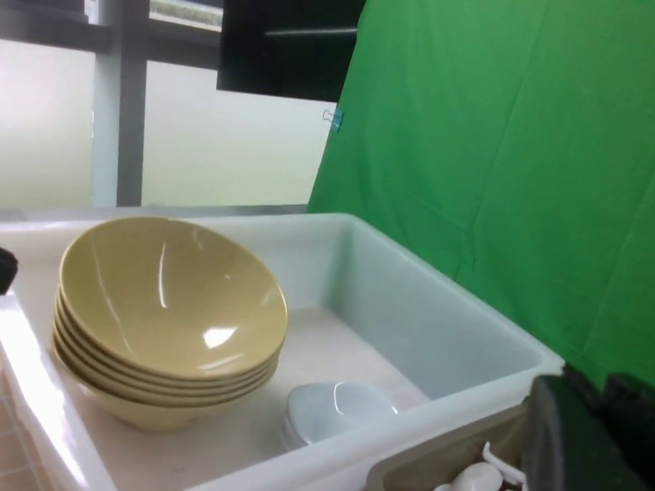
| lens-to-point at 268,348 distance | 2.0 ft |
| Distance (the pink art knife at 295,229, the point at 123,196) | pink art knife not found |
| depth reading for the green backdrop at 559,170 | 2.2 ft |
| dist the point at 198,41 to the point at 299,86 | 2.9 ft |
